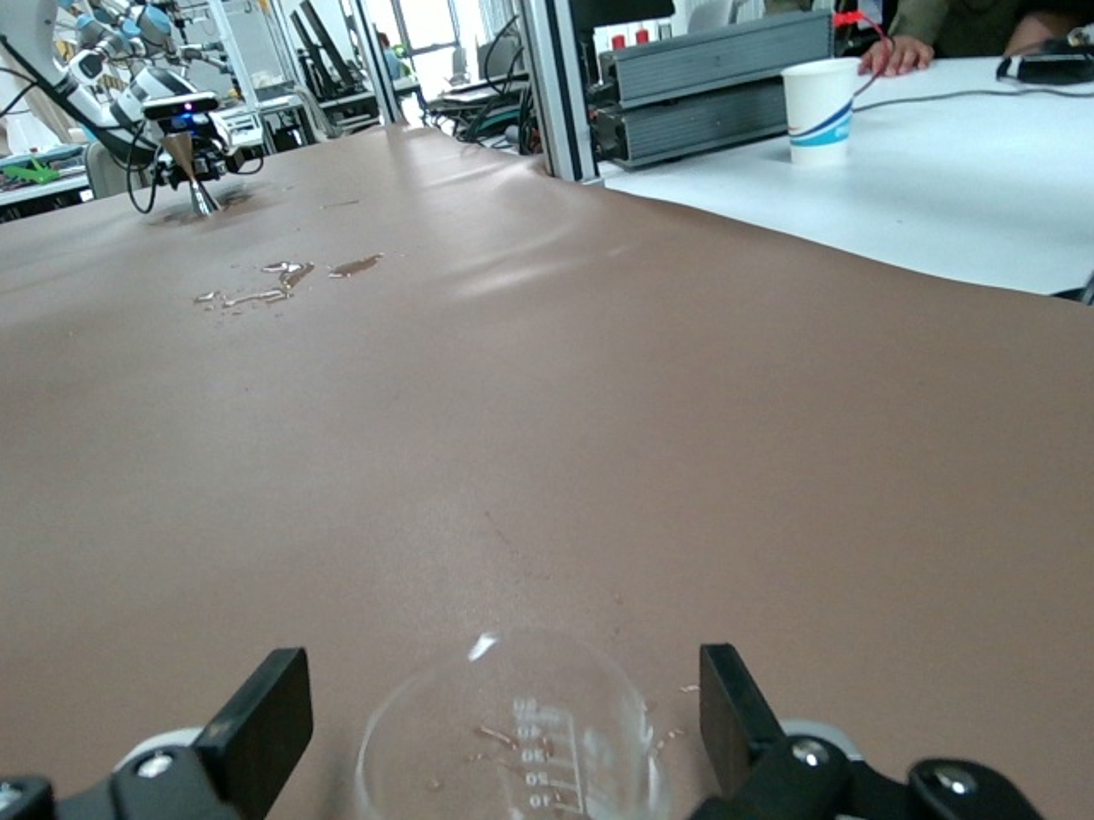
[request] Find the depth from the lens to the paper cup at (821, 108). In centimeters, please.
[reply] 61.2 centimeters.
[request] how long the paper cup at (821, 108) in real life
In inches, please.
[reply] 3.6 inches.
